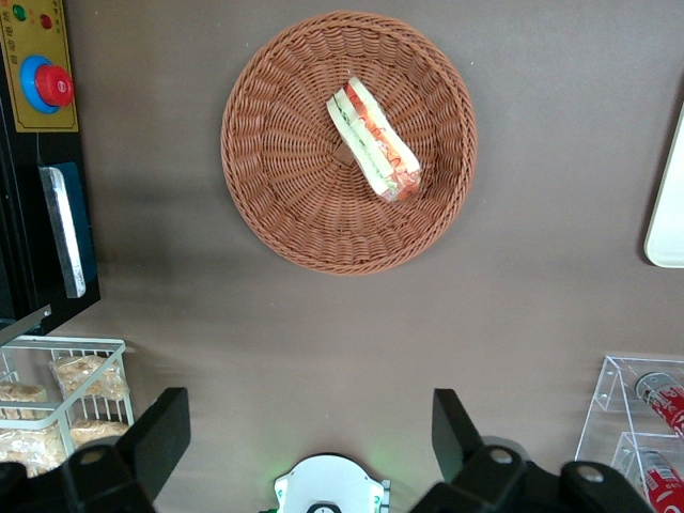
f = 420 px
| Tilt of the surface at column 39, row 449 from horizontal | 7 degrees |
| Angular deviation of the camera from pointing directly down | 19 degrees |
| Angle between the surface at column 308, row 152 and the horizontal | 5 degrees |
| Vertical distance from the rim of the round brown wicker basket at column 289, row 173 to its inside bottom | 2 inches |
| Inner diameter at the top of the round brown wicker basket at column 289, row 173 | 11 inches |
